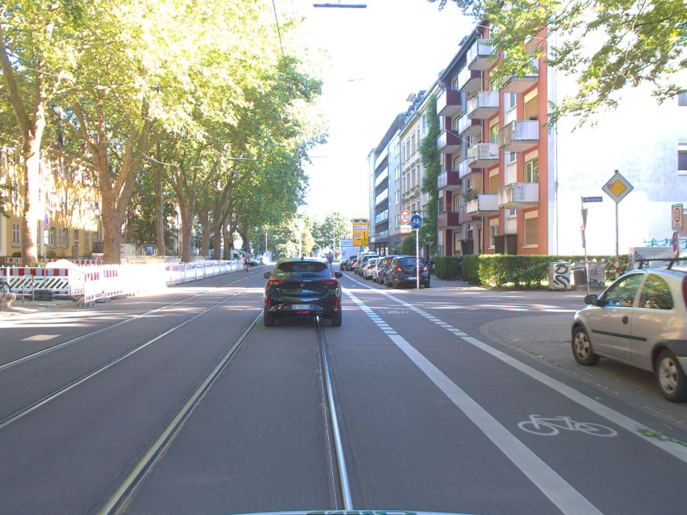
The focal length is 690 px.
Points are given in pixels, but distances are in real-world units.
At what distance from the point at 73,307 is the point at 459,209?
29765 mm

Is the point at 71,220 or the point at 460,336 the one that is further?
the point at 71,220

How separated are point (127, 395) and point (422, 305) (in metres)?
13.9

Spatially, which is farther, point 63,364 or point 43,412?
point 63,364

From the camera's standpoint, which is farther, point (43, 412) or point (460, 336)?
point (460, 336)

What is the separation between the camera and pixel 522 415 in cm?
686

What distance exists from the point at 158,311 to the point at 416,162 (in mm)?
52412

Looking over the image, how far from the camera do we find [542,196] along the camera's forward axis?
32.0m

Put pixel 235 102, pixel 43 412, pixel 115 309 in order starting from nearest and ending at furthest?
pixel 43 412, pixel 115 309, pixel 235 102

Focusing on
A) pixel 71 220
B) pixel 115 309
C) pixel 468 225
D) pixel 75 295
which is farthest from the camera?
pixel 71 220

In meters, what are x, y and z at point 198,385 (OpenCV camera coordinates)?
(-1.72, 1.45, 8.20)

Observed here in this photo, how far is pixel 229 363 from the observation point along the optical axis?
1002cm

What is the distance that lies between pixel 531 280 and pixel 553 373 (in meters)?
19.3

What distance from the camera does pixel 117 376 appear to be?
8779 mm

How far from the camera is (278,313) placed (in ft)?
46.5

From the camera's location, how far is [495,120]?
131 ft

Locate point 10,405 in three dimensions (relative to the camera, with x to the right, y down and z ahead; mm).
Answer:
(-3452, 1465, 7117)

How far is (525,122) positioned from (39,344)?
25.5 m

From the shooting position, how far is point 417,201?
68532 millimetres

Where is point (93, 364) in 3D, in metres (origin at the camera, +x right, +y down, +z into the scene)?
(-3.54, 1.44, 9.72)

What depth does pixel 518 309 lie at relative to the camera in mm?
19618

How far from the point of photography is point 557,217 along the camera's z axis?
31.1m

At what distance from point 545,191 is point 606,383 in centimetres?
2383
